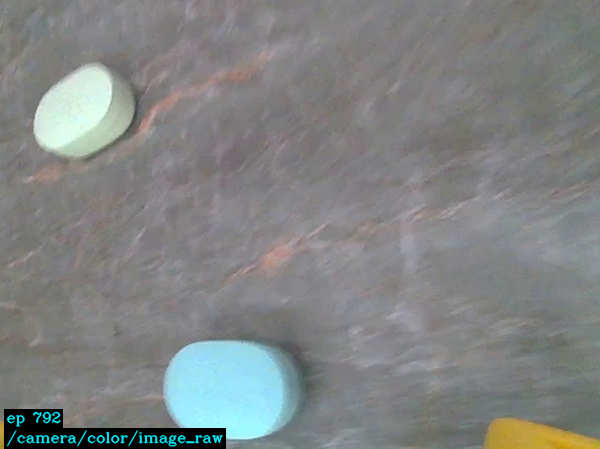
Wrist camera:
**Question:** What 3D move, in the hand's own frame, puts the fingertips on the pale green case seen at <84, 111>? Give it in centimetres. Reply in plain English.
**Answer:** In the end effector's own frame, reaching the pale green case seen at <84, 111> takes a move of 9.5 cm left, 0.7 cm up and 22.8 cm forward.

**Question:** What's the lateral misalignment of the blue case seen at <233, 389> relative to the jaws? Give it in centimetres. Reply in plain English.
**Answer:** The lateral shift required before the jaws line up with the blue case seen at <233, 389> is 1.1 cm left.

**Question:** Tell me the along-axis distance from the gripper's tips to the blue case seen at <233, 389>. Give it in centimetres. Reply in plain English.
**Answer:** In the gripper's forward direction, the gap from the tips to the blue case seen at <233, 389> measures 10.8 cm.

